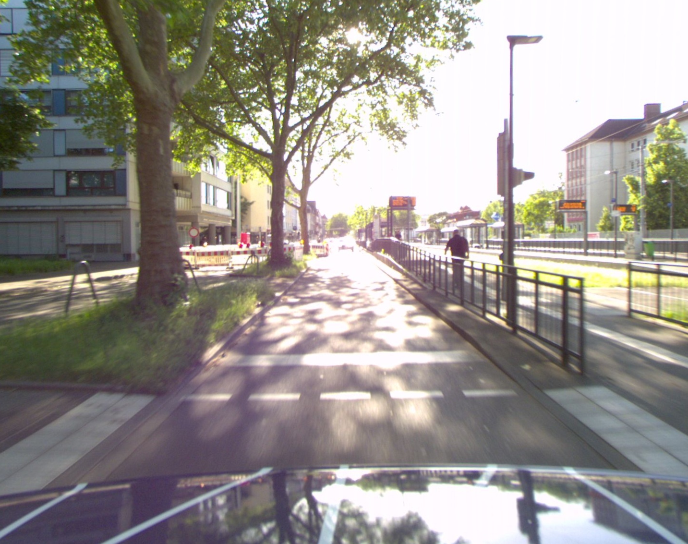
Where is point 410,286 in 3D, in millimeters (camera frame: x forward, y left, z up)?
(13534, -2009, -436)

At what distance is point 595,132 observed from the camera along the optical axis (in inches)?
2755

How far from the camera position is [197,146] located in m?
27.7

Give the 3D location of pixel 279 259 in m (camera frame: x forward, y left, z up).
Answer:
(20.39, 3.06, 0.60)

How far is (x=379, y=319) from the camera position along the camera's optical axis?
893 centimetres

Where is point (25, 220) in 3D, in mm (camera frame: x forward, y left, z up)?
(29590, 21726, 3556)

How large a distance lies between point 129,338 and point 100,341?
1.24 ft

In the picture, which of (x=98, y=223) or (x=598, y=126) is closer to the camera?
(x=98, y=223)

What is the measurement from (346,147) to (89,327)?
28.6m

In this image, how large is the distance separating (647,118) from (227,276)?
253 ft

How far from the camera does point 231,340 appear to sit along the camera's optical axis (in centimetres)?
707

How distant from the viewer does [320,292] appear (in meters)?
14.0

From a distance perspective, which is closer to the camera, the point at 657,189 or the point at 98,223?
the point at 98,223

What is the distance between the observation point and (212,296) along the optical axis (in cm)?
1029

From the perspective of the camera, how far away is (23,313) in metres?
10.5

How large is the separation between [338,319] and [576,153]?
80582 millimetres

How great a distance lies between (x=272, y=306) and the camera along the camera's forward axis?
10740mm

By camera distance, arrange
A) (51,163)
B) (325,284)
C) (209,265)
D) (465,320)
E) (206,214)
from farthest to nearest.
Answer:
(206,214), (51,163), (209,265), (325,284), (465,320)

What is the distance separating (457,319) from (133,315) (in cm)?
568

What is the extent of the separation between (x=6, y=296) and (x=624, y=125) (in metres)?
85.2

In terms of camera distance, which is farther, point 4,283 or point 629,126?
point 629,126

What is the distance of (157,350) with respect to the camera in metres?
5.64

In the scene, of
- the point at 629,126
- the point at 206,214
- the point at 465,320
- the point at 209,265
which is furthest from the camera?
the point at 629,126
